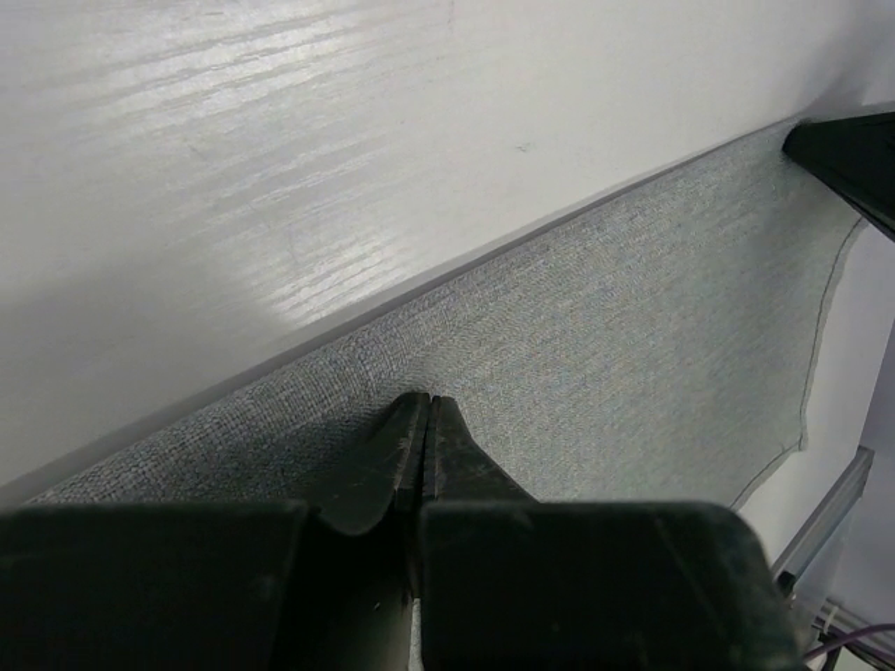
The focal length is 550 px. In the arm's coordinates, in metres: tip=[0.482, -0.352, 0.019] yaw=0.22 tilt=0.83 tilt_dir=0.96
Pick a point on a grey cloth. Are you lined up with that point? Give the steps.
Grey cloth: at (625, 357)
Spot straight below the gripper: (426, 401)
Error right in the image: about 0.095 m
Error up in the image: about -0.013 m, ignoring height (the point only appears above the landing spot because of the viewpoint)
Image right, in the arm's axes = (cos(yaw), sin(yaw)) = (cos(0.22), sin(0.22)) = (0.976, 0.218)
Image up, in the arm's axes = (-sin(yaw), cos(yaw)) = (-0.218, 0.976)
Move = error right * image right + error up * image up = 0.095 * (0.976, 0.218) + (-0.013) * (-0.218, 0.976) = (0.096, 0.008) m
Goal = tip + move = (0.482, -0.352) + (0.096, 0.008) = (0.578, -0.344) m
Length of the move = sqrt(0.096^2 + 0.008^2) = 0.096 m
Lined up (within 0.02 m)? 0.096 >= 0.02, so no
